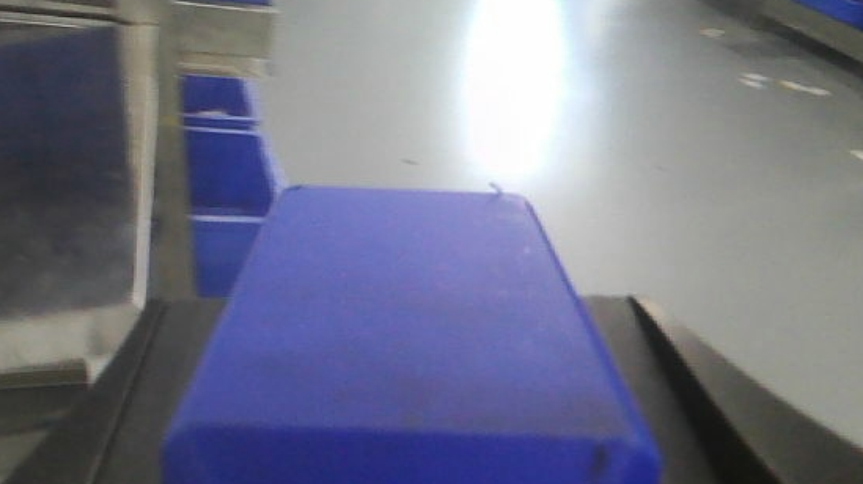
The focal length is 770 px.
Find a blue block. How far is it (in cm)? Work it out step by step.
Location: (406, 381)
Endpoints: (198, 365), (612, 365)
Span in the image = 612 - 198 = 414 px
Physical span ≈ 4.0 cm
Depth = focal length · physical span / span in the image = 770 · 4.0 / 414 = 7.4 cm
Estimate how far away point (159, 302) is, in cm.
11.1
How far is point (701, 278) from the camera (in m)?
2.244
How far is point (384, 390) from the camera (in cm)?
7.2
